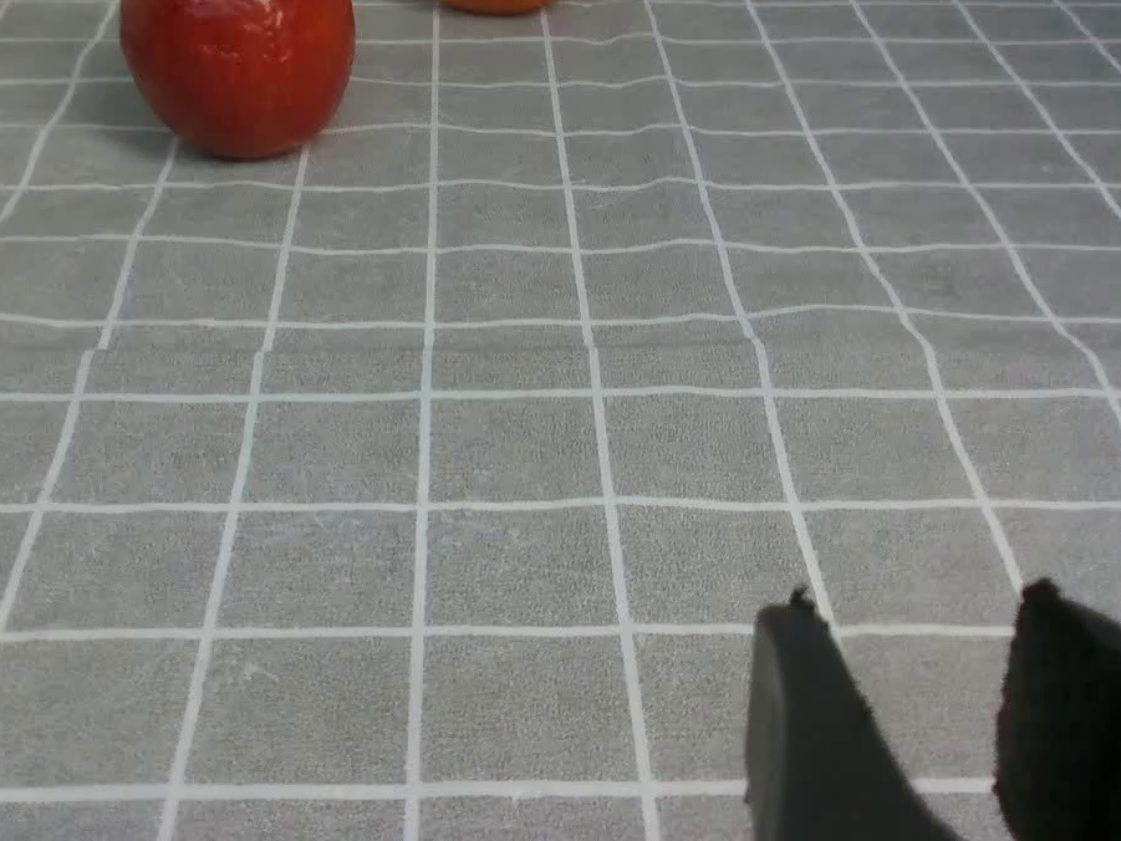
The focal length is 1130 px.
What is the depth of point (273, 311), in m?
0.364
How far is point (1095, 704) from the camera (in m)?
0.099
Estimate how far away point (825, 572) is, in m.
0.283
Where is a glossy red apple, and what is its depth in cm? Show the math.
Location: (237, 46)
Opposite edges: (122, 52), (355, 52)
Span in the image = 355 - 122 = 233 px
Actual span ≈ 8.2 cm
Distance = focal length * actual span / span in the image = 1130 * 8.2 / 233 = 39.8 cm
